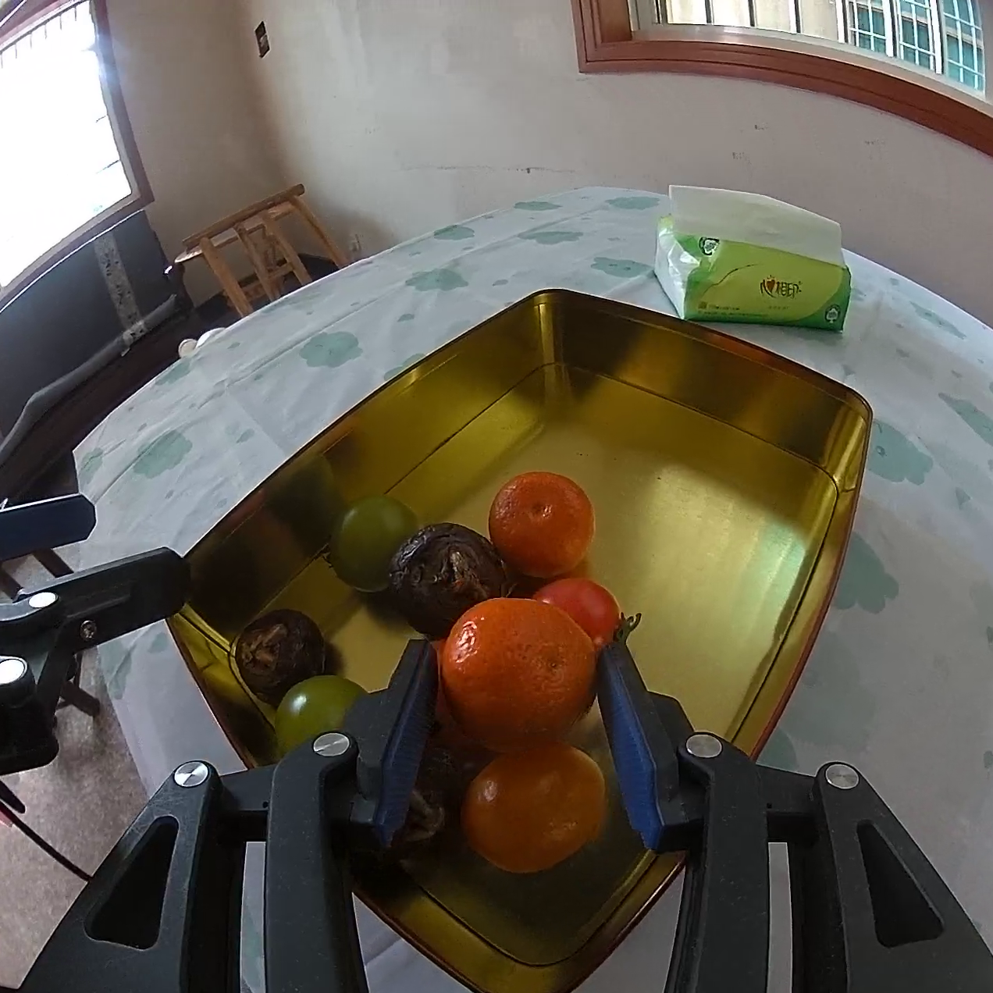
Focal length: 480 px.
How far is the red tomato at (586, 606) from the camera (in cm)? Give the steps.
True size ≈ 2.4 cm
Edges: (553, 580), (615, 629)
Size in the image = sqrt((615 - 553)^2 + (629 - 580)^2) = 79 px
Distance from the camera = focal length * true size / size in the image = 480 * 2.4 / 79 = 14.6 cm
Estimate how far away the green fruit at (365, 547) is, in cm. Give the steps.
True size ≈ 3.5 cm
Edges: (347, 582), (392, 498)
Size in the image = sqrt((392 - 347)^2 + (582 - 498)^2) = 95 px
Distance from the camera = focal length * true size / size in the image = 480 * 3.5 / 95 = 17.7 cm
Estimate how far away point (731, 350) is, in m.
0.190
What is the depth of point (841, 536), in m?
0.125
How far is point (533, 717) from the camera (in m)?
0.098
